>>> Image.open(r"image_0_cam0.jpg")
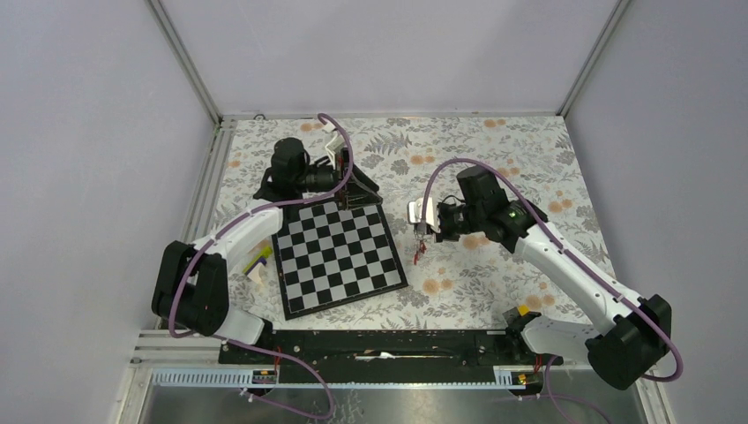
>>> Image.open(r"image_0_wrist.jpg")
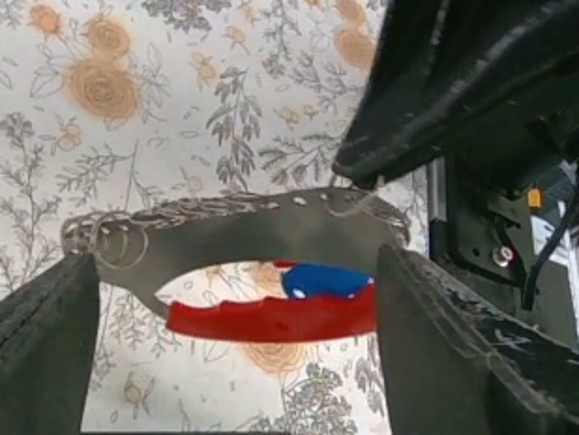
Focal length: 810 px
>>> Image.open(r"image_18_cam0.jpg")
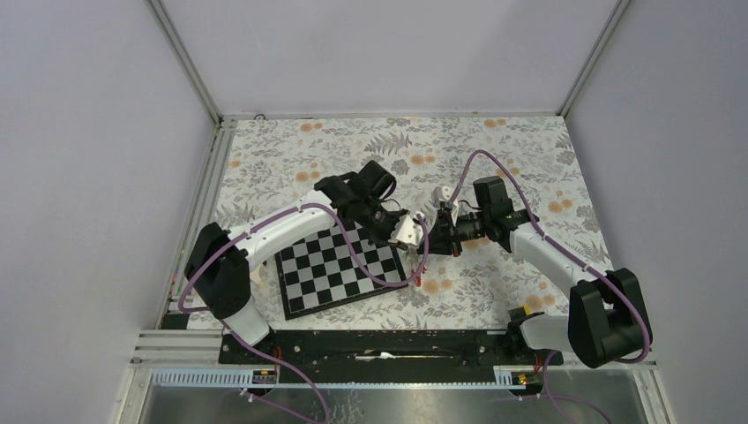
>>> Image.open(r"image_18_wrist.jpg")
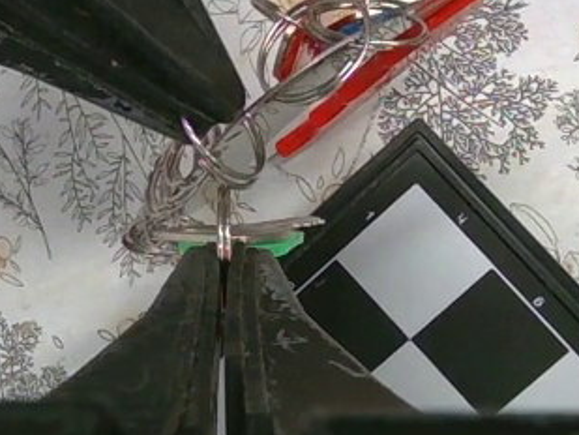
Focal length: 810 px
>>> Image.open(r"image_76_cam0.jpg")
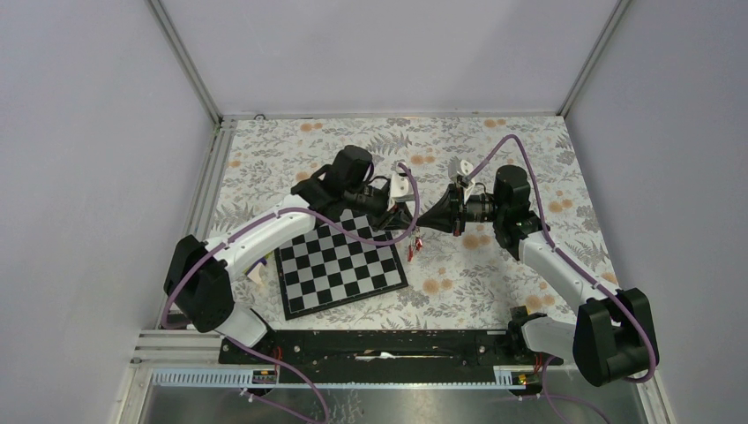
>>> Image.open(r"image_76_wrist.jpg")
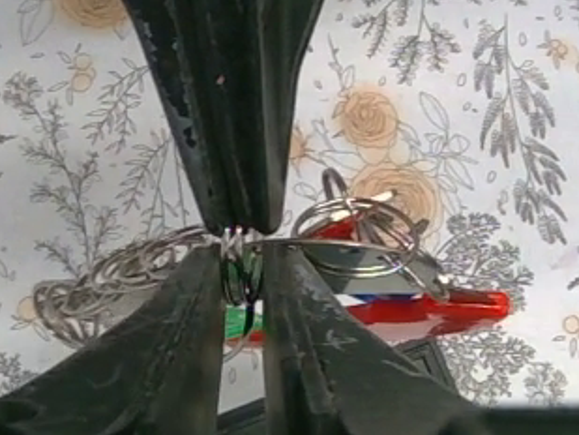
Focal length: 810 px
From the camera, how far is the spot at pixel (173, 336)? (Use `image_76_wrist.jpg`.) 9.7 centimetres.
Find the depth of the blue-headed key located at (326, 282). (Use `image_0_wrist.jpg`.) 27.7 centimetres.
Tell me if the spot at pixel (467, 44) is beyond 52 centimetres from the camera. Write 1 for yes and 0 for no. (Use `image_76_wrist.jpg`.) 0
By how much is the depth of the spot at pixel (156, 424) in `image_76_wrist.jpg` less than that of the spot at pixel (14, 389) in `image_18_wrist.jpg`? 23.3 centimetres.
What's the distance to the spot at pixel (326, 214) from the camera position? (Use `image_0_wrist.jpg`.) 26.7 centimetres.
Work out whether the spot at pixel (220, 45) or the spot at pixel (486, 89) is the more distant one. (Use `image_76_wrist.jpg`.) The spot at pixel (486, 89).
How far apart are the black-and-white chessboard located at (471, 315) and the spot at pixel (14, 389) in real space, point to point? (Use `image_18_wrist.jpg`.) 17.3 centimetres.
